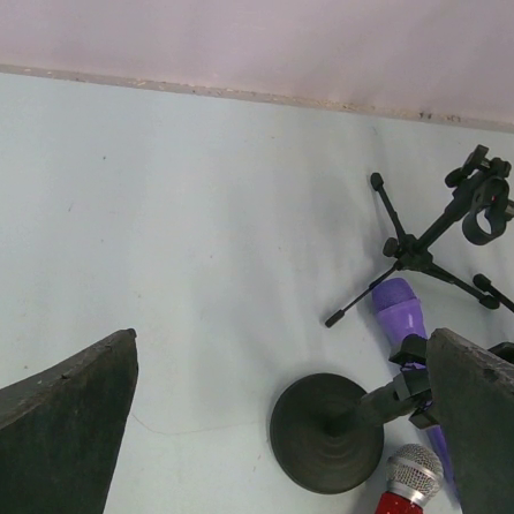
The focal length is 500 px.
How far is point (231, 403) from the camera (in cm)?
46.3
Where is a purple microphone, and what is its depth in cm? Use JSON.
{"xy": [393, 296], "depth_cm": 50.5}
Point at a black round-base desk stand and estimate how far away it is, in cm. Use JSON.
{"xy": [329, 417], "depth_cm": 46.0}
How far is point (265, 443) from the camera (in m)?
0.456
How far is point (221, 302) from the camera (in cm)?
50.3
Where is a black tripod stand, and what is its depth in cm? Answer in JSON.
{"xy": [478, 181], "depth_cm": 41.1}
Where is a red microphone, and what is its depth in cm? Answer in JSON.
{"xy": [414, 469], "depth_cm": 43.1}
